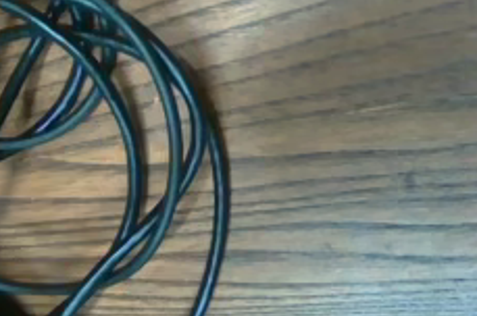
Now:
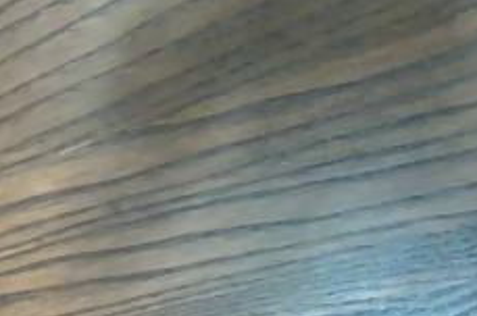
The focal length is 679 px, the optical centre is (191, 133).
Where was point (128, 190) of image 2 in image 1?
[427, 162]
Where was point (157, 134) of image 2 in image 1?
out of view
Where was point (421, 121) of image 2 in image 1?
out of view
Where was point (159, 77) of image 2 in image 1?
out of view
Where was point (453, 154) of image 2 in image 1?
out of view
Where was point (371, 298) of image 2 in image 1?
out of view
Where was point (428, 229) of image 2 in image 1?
out of view
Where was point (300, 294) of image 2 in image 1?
out of view
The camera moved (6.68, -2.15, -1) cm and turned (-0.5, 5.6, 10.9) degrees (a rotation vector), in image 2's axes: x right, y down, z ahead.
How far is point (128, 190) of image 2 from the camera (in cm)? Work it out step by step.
Match in image 1: (427, 162)
Lens distortion: small
Corrected for the turn = (427, 162) rotated by (0.5, -5.6, -10.9) degrees = (356, 118)
Parallax in x = 356 - 128 = 228 px
Pixels from centre = 356 - 191 = 165 px
Depth = (focal length * move right - pixels from centre * move ahead) / parallax = (679 * 6.68 - 165 * (-1)) / 228 = (4535.72 - (-165)) / 228 = 4700.72 / 228 = 20.6 cm
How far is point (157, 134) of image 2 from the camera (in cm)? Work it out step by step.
Match in image 1: out of view, so can't triangulate
Estimated depth ~ 19.7 cm
